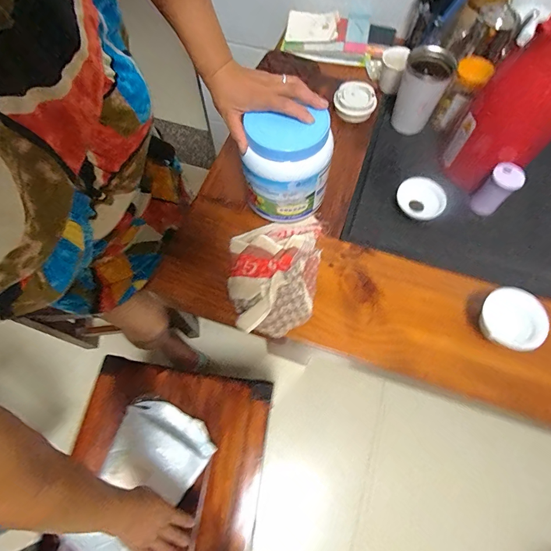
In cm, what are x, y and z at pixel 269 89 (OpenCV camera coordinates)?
(-0.9, -26.1, 47.3)

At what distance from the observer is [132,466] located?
67.1 centimetres

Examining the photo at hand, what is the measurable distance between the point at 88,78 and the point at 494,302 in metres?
0.547

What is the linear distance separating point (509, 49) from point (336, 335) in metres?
0.713

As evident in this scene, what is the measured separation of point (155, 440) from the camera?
68.9cm

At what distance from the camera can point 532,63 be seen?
1.656 feet

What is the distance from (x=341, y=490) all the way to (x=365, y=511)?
0.099 m

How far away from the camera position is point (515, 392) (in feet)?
1.611

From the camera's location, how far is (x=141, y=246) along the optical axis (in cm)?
65.0

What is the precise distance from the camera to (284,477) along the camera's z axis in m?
1.257

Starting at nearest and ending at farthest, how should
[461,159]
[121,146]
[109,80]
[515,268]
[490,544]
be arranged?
[109,80], [121,146], [515,268], [461,159], [490,544]

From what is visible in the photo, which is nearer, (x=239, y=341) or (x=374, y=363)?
(x=374, y=363)

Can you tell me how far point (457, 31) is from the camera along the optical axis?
2.346ft

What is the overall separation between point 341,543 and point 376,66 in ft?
4.592

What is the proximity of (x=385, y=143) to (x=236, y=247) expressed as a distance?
0.388 metres

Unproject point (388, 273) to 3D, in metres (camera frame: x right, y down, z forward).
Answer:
(0.187, -0.003, 0.556)

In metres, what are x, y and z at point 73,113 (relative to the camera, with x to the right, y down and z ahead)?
(-0.161, -0.130, 0.268)

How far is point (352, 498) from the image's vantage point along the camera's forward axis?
3.931 feet

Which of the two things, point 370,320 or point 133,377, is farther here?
point 133,377

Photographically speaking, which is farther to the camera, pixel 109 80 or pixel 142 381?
pixel 142 381

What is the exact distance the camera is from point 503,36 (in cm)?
62.6

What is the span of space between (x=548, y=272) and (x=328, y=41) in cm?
67.9

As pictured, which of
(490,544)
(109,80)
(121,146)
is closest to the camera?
(109,80)
